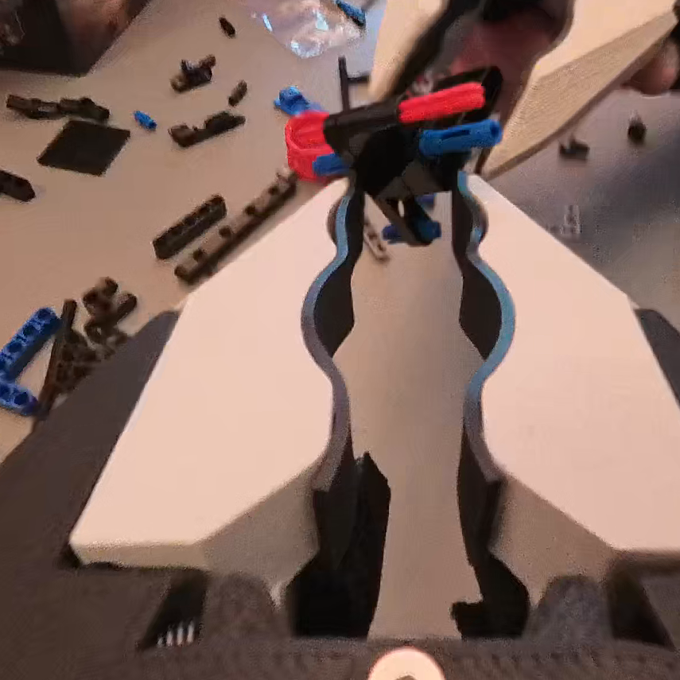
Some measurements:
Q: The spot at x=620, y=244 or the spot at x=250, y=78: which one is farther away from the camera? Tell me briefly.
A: That's the spot at x=250, y=78.
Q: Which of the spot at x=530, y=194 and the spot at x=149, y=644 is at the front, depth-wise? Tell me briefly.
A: The spot at x=149, y=644 sits closer.
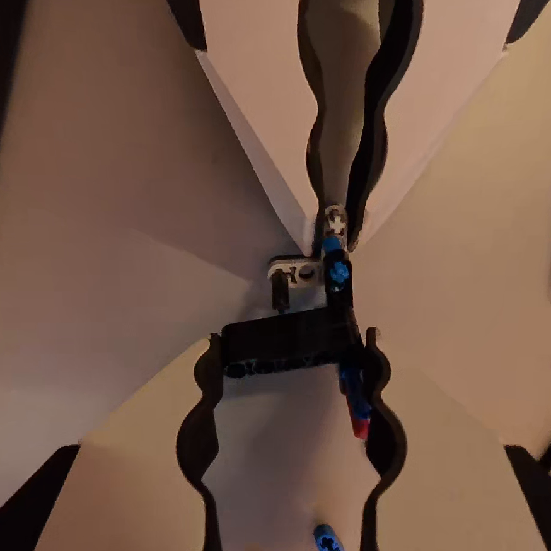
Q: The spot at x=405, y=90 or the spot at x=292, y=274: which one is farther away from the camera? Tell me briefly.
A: That's the spot at x=292, y=274.
